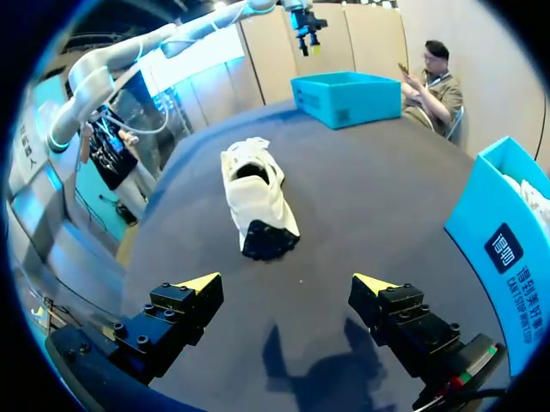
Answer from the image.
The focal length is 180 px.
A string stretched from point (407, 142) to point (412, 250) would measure 33.4 centimetres.
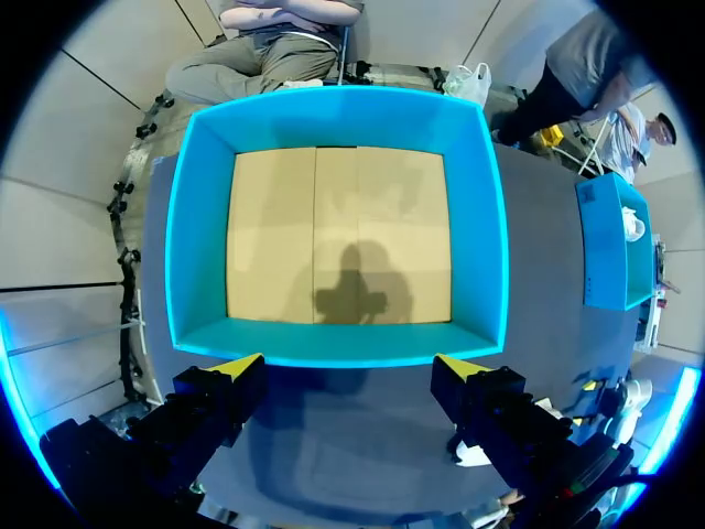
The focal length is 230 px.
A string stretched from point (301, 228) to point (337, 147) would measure 14.6 centimetres.
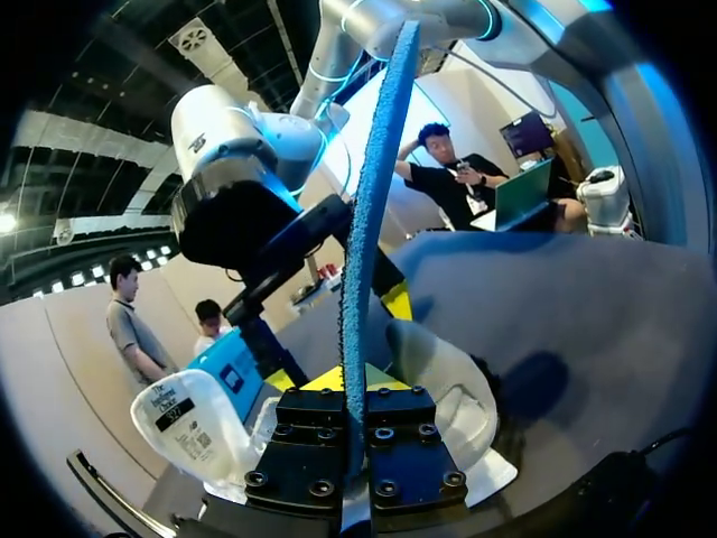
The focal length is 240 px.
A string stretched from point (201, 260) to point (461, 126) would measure 255.6 centimetres.
